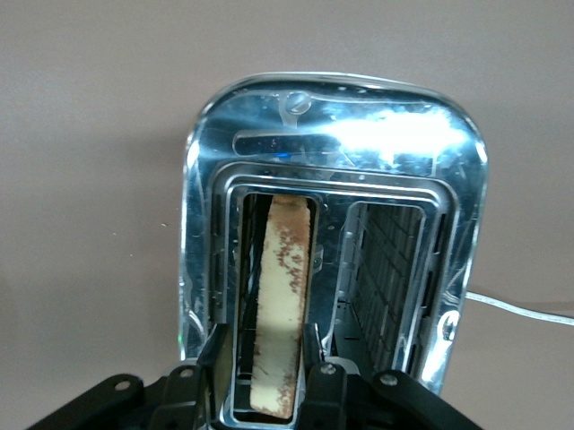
Operator: distance from the toast at (285, 269) to the surface at (367, 270)?
Robot: 147 mm
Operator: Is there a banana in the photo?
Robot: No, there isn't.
Operator: Give me the range from the camera to the toast at (285, 269).
Robot: 148 mm
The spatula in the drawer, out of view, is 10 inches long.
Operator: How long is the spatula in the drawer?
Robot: The spatula in the drawer is 10 inches long.
Operator: Please compute the straight-line distance between the surface at (153, 307) and the surface at (205, 318).
Robot: 228 mm
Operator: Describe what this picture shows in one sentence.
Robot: A black robotic gripper reaches over a shiny metal appliance with slots on a plain grey-beige surface, seen from above.
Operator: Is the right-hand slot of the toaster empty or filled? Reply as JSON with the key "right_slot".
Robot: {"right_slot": "empty"}
